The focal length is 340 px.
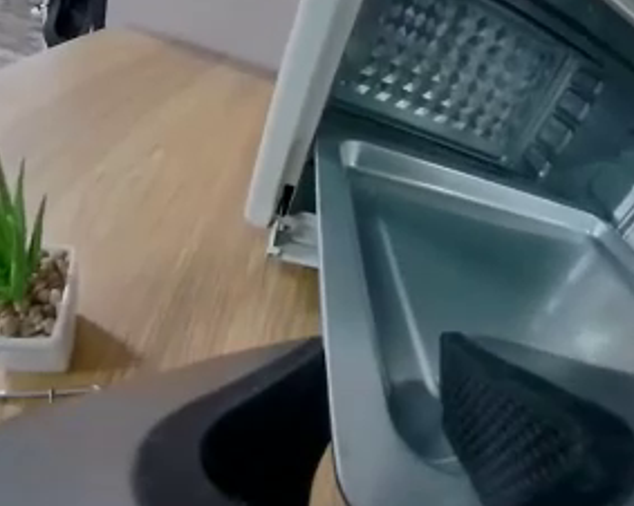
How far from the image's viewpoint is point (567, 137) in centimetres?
33.1

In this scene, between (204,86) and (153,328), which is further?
(204,86)

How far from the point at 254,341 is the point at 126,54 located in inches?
17.03

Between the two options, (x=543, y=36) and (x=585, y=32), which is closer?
(x=585, y=32)

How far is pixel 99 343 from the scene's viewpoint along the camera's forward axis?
17.3cm

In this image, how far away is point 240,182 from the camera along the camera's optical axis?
0.294m

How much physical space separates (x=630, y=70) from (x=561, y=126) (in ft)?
0.557

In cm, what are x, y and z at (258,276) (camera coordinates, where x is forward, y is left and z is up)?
(23.4, 3.9, -1.6)

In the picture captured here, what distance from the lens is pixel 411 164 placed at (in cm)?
18.3

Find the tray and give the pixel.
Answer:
(489, 276)

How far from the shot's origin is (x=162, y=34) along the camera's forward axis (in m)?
0.473

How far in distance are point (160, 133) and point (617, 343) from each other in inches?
15.75

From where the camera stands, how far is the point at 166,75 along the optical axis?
1.270 ft

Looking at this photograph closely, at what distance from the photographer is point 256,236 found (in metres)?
0.258

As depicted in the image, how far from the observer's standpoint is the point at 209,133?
330mm

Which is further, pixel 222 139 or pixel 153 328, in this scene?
pixel 222 139

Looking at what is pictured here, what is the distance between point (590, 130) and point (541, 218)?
0.673ft

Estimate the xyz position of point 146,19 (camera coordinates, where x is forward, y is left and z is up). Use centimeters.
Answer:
(45.8, 30.2, 36.8)
